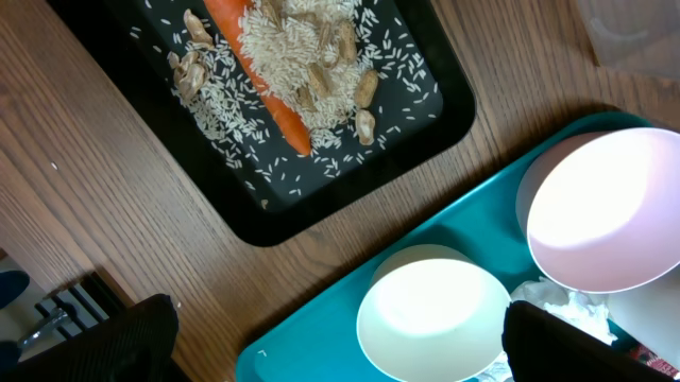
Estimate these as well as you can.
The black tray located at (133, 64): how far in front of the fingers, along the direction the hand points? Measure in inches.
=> 7.2
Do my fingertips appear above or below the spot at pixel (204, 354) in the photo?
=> above
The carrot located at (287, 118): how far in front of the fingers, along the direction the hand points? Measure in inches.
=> 6.6
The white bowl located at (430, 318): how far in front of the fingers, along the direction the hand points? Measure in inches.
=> 6.2
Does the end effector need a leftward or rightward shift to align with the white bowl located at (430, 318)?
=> right
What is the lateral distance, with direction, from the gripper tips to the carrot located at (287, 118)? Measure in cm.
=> 3.7 left
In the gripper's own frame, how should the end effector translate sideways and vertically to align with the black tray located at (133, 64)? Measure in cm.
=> 14.5 left, then 4.7 up
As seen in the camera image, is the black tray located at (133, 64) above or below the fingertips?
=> above
